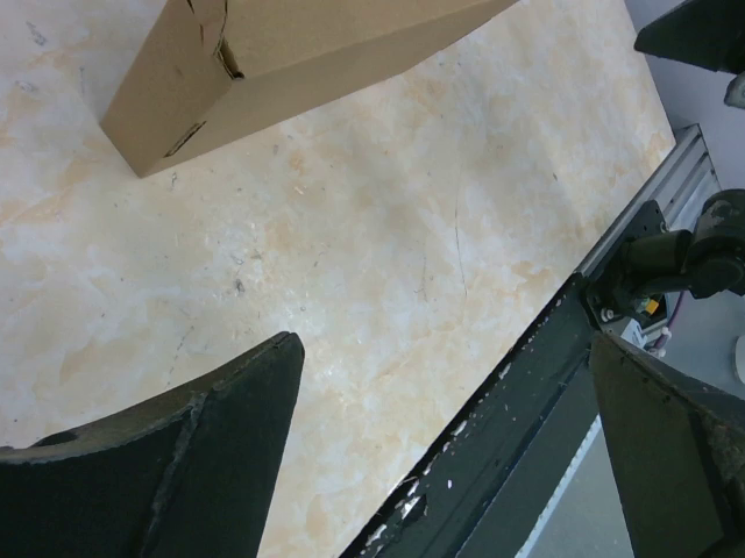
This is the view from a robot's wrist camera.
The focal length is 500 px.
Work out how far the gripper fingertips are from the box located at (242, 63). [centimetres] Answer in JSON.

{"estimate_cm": 10.6}

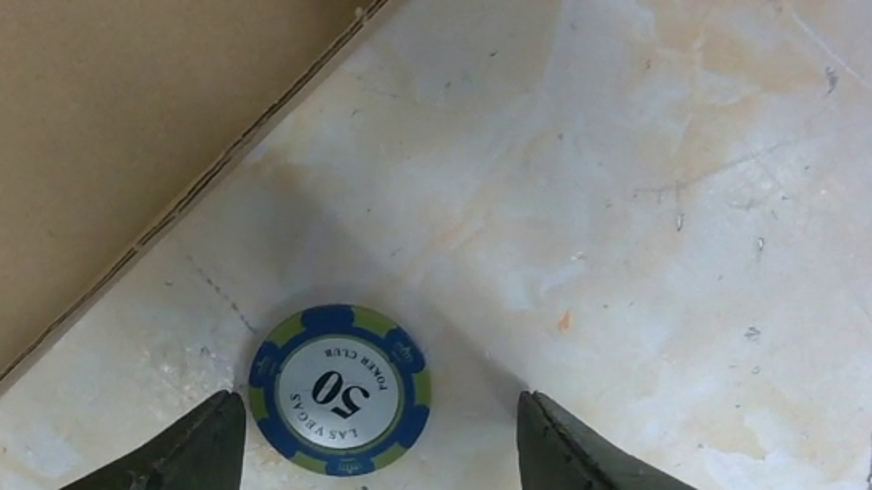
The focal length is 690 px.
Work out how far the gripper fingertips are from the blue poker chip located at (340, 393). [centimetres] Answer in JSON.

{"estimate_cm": 0.9}

